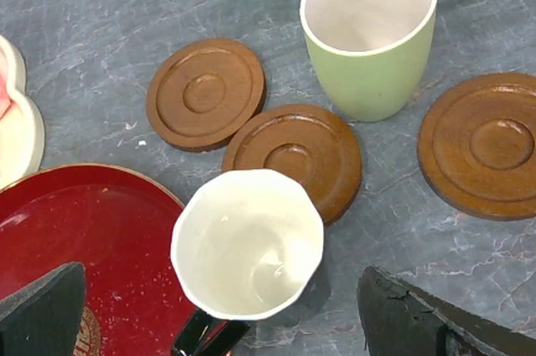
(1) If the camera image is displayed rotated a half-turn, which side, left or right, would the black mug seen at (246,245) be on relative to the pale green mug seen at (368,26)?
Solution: Right
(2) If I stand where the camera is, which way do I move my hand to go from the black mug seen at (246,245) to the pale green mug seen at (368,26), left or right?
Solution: Right
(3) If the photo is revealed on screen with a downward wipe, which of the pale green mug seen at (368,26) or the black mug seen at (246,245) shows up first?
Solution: The pale green mug
